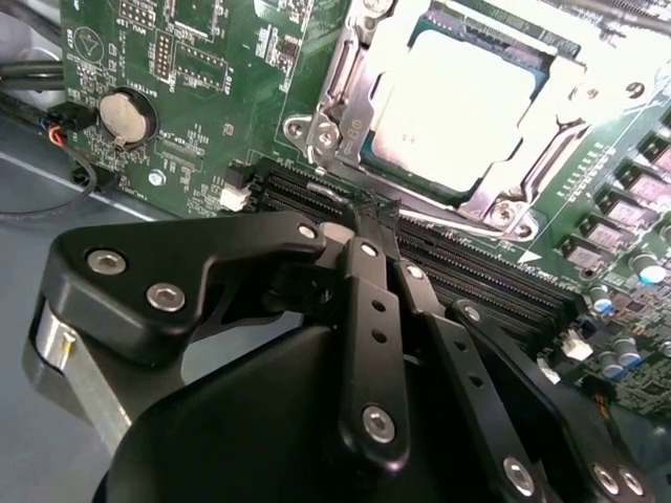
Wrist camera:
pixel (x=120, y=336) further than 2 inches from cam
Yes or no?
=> Yes
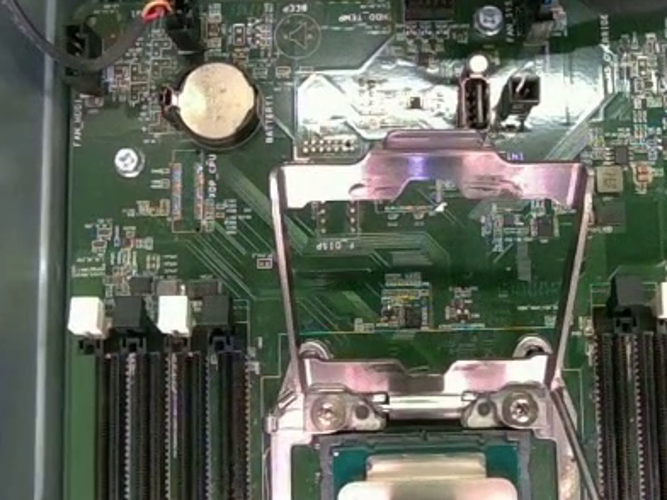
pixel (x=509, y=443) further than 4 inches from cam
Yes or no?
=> Yes
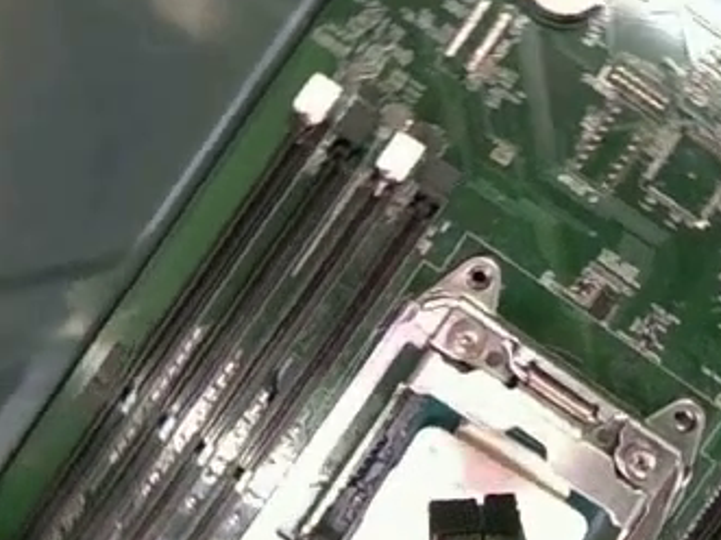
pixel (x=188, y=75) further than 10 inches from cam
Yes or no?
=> No
